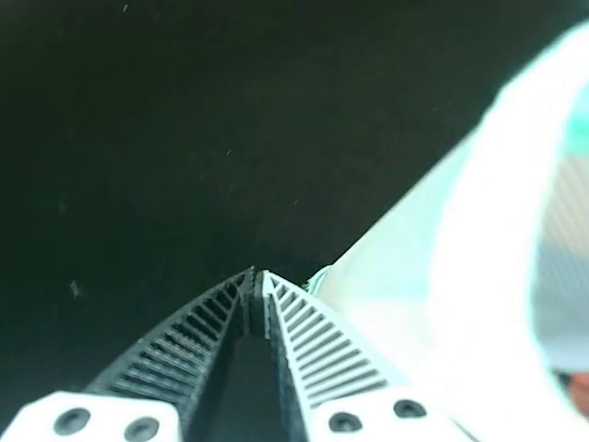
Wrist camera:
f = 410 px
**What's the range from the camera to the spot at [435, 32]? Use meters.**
~0.261 meters

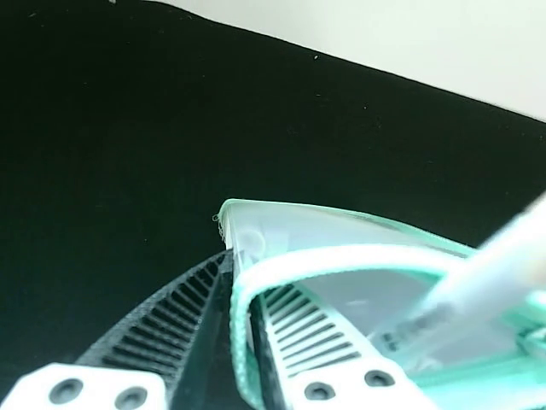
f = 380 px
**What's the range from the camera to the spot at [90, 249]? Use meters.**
~0.266 meters

